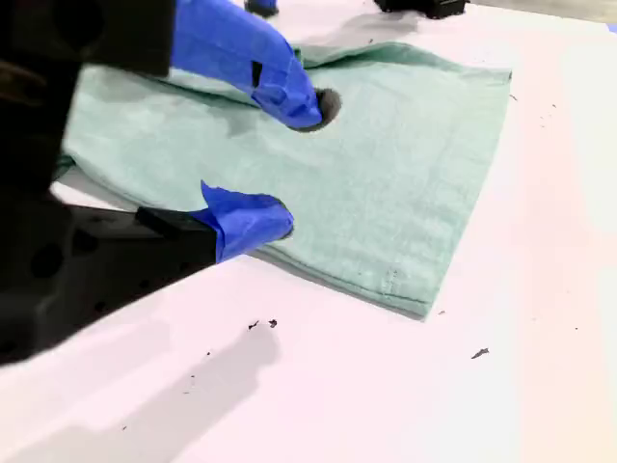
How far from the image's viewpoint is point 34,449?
0.596 ft

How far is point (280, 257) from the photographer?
24.4 centimetres
